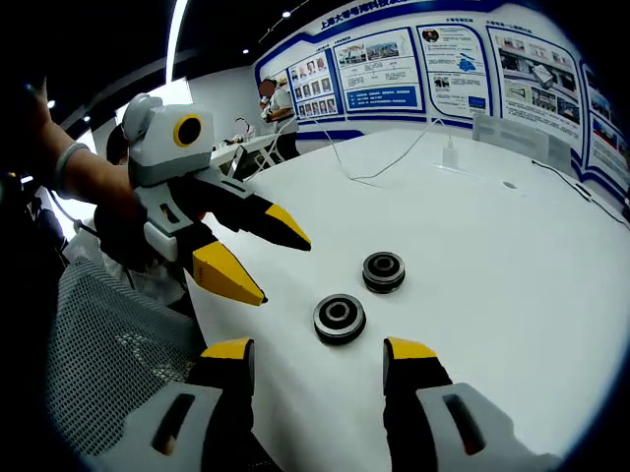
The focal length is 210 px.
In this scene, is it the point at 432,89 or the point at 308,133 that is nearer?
the point at 432,89

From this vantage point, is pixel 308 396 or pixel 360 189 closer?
pixel 308 396

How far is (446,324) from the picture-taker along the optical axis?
0.479 ft

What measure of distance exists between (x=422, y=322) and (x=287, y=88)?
390.3 cm

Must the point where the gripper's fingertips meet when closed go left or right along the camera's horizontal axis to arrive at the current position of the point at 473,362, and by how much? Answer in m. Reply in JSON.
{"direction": "right", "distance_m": 0.118}

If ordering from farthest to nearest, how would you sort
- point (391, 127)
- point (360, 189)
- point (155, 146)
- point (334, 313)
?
point (391, 127), point (360, 189), point (334, 313), point (155, 146)

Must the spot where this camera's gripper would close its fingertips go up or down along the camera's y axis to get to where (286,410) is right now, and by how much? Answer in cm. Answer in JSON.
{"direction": "down", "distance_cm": 6.1}

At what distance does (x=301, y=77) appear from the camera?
98.93 inches

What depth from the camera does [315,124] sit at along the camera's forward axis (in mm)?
2967

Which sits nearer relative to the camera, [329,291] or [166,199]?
[166,199]

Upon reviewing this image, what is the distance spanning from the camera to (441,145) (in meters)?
0.623

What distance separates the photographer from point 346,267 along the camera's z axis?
22.8cm

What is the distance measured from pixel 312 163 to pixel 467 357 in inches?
24.23

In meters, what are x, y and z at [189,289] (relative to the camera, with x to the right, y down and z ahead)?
(-0.180, 0.065, 0.246)

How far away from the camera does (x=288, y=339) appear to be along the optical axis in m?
0.169

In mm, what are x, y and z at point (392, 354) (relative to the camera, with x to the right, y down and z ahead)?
(35, 53, 85)

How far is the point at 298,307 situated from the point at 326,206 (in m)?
0.205

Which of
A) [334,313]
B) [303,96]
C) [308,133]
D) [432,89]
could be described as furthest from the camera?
[308,133]

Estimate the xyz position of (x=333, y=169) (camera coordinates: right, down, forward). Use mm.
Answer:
(38, -195, 526)

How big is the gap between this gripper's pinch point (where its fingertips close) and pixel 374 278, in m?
0.081

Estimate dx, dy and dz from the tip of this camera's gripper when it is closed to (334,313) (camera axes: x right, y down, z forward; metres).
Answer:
(0.009, -0.005, 0.037)

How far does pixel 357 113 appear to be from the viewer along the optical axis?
2308 mm

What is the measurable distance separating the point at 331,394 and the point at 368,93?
2.742 metres

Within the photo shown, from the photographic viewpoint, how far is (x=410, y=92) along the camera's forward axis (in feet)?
5.312

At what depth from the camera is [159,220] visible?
103 mm

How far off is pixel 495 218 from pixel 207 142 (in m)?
0.391
